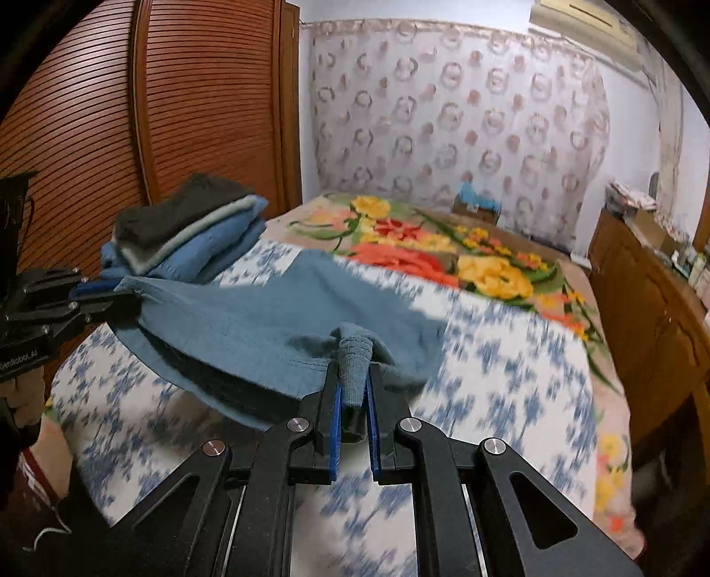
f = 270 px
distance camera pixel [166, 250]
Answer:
From where the picture was taken, pixel [166, 250] is about 25.5 cm away.
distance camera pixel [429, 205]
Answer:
From where the picture was taken, pixel [429, 205] is about 198.2 cm away.
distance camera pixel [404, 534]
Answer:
From where the picture was taken, pixel [404, 534] is about 16.3 cm away.
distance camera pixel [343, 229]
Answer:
From where the picture was taken, pixel [343, 229] is about 114.7 cm away.
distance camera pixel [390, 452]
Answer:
From where the picture was taken, pixel [390, 452] is about 6.8 cm away.
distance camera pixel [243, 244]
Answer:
From where the picture was taken, pixel [243, 244] is about 35.8 cm away.
